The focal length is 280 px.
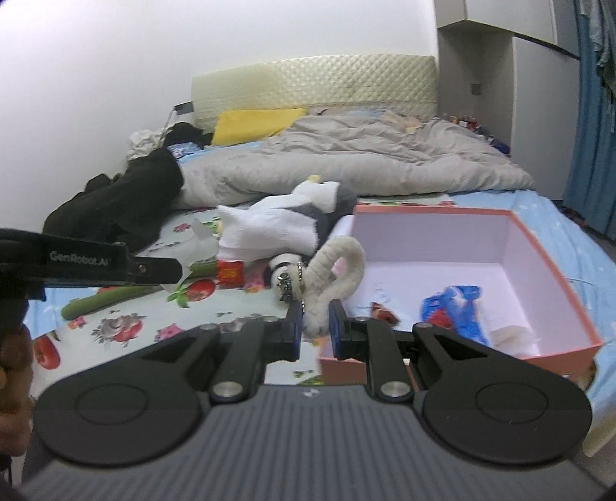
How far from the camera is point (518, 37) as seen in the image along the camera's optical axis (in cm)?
113.3

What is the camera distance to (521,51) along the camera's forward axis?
1176 millimetres

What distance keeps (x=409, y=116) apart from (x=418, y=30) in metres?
0.724

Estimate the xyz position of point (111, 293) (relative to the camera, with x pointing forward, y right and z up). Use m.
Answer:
(0.485, -0.424, -0.118)

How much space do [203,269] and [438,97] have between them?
2.054m

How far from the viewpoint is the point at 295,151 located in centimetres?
108.8

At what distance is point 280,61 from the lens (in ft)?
5.783

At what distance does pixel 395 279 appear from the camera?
503mm

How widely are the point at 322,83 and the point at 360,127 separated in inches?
38.27

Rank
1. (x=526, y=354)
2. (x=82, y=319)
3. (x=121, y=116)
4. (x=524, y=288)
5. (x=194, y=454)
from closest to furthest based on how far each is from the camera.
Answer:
(x=194, y=454) < (x=526, y=354) < (x=524, y=288) < (x=82, y=319) < (x=121, y=116)

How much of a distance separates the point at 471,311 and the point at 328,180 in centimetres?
56.7

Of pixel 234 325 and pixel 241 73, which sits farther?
pixel 241 73

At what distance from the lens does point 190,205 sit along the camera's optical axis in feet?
2.817

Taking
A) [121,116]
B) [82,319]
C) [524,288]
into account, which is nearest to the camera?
[524,288]

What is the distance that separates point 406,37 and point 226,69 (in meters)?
1.374

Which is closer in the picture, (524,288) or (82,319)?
(524,288)

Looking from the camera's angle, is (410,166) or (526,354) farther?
(410,166)

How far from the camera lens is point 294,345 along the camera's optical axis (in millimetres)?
92

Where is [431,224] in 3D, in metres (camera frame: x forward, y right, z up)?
(0.494, 0.218, 0.023)

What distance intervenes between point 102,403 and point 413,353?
88mm

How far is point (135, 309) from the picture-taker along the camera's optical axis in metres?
0.478

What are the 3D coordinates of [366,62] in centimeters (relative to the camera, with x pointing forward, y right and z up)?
(172.7, 38.1, 123.4)

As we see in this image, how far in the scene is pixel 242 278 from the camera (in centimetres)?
53.2
